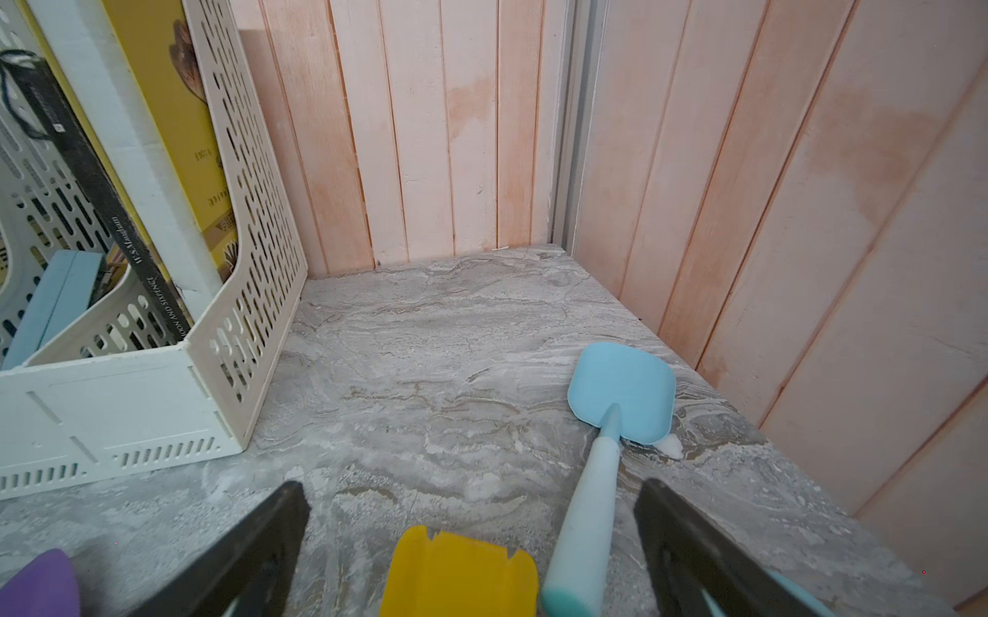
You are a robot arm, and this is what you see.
From the fingertips, the distance to the shovel at (622,386) comes to 216 mm.
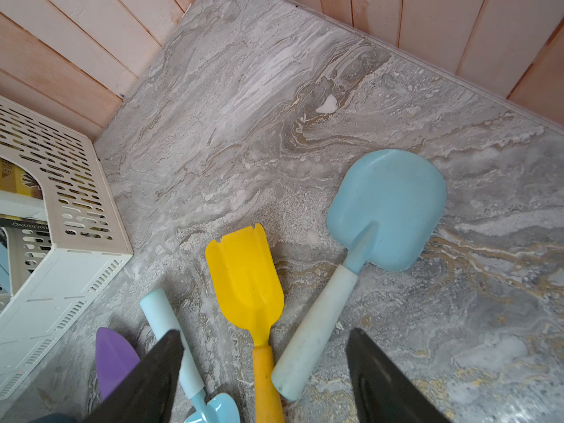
From the fingertips, the distance to the yellow shovel comes to 143 mm.
